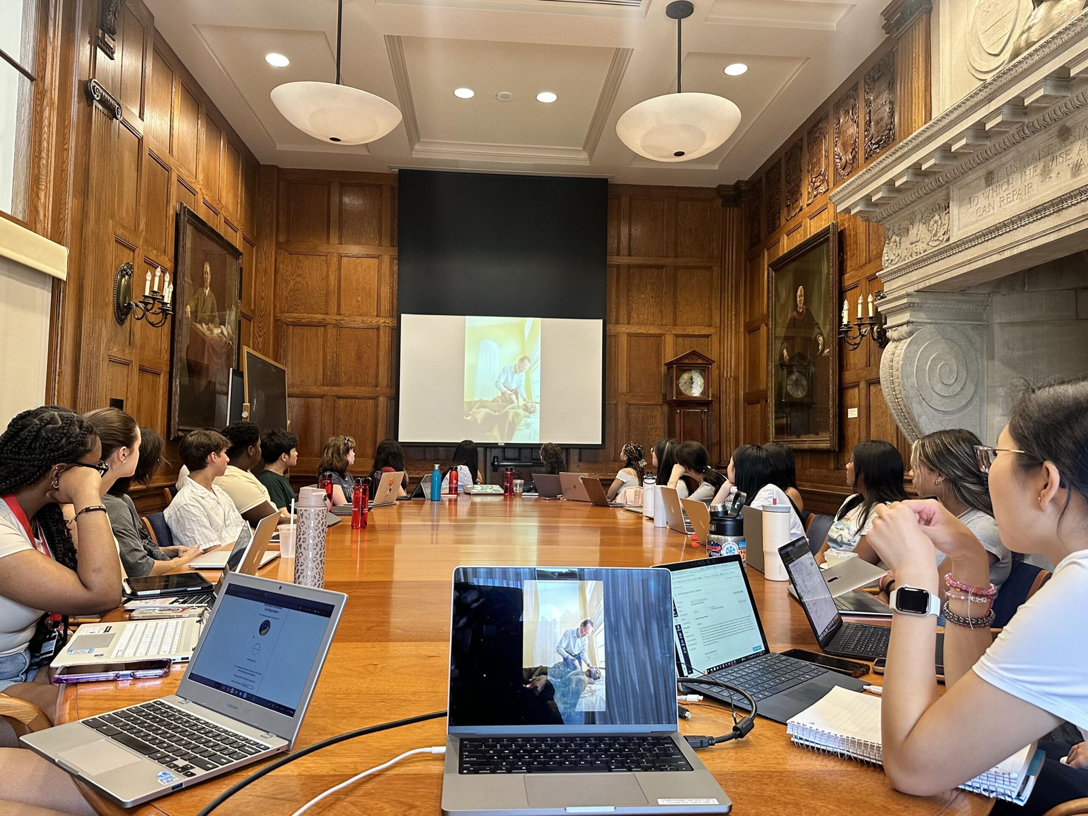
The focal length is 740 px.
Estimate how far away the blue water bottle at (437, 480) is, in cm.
528.5
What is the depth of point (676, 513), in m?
3.453
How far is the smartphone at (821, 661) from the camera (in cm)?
135.0
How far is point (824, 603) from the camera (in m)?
1.534
